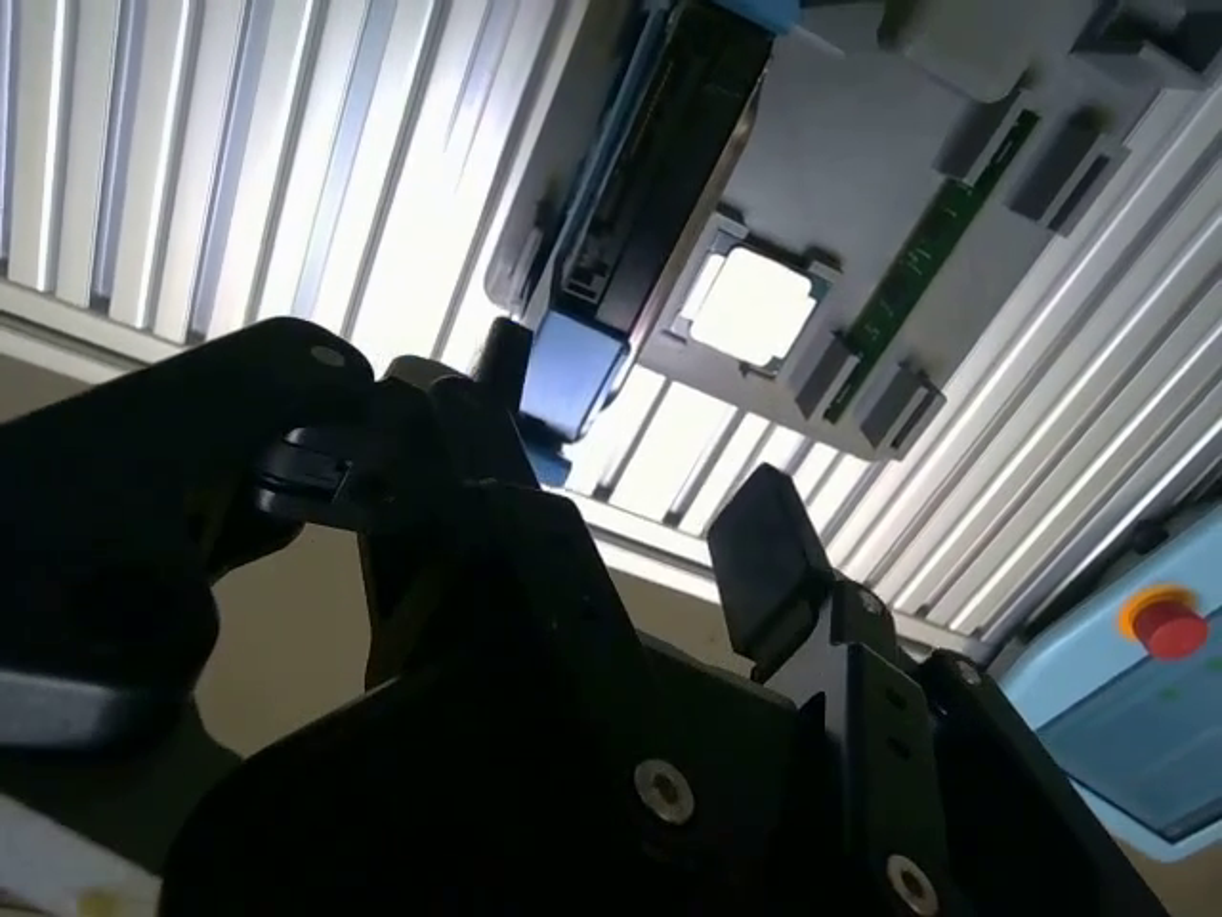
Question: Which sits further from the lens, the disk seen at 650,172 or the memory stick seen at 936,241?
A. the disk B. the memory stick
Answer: B

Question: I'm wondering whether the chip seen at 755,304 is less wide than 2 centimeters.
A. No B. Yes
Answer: A

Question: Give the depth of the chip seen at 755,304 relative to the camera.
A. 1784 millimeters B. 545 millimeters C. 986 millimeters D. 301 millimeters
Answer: D

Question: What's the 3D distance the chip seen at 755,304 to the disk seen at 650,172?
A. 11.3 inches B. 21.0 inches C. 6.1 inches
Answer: C

